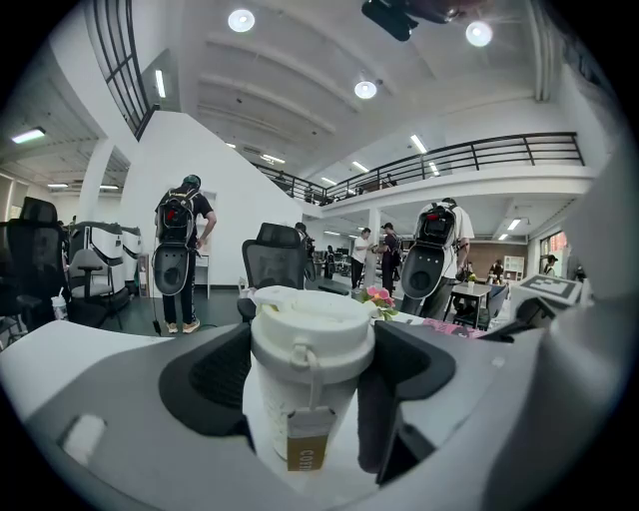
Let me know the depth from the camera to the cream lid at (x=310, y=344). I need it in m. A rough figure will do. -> Around 0.06 m.
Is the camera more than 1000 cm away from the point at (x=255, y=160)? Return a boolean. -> False
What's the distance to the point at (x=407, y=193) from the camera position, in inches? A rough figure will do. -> Around 126 in.
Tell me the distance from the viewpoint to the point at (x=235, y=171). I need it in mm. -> Around 2681 mm.
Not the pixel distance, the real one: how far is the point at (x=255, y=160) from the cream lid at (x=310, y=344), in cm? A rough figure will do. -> Around 883 cm.
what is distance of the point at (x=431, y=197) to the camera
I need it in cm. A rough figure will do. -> Around 272 cm.
